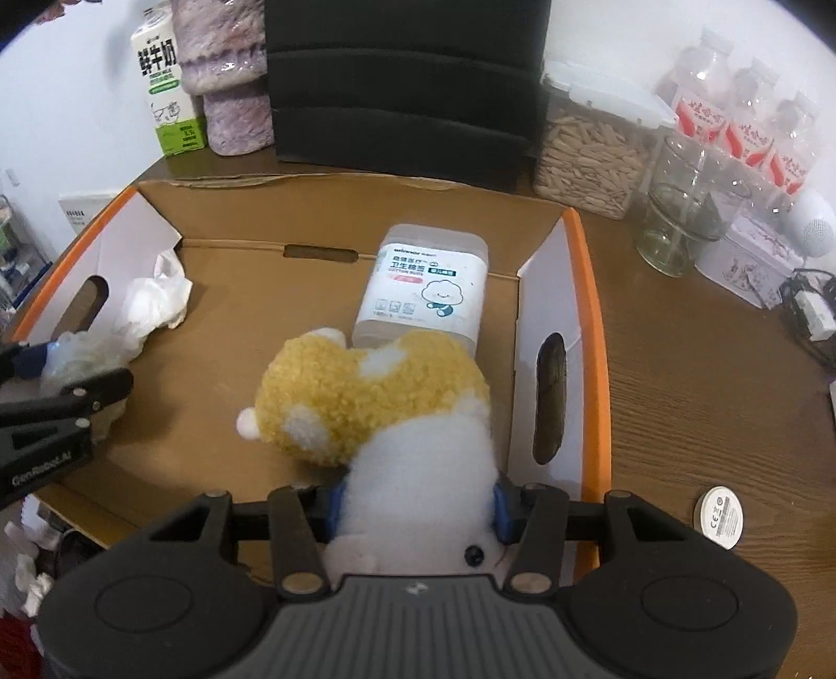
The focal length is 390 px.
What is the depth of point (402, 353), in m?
0.14
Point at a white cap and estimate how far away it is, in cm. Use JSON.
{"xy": [718, 512], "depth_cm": 17.0}
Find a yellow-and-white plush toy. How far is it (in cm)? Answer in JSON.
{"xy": [326, 397], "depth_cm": 13.6}
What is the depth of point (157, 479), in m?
0.18
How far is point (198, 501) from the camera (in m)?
0.08
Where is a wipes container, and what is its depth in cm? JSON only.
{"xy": [428, 279], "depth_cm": 19.8}
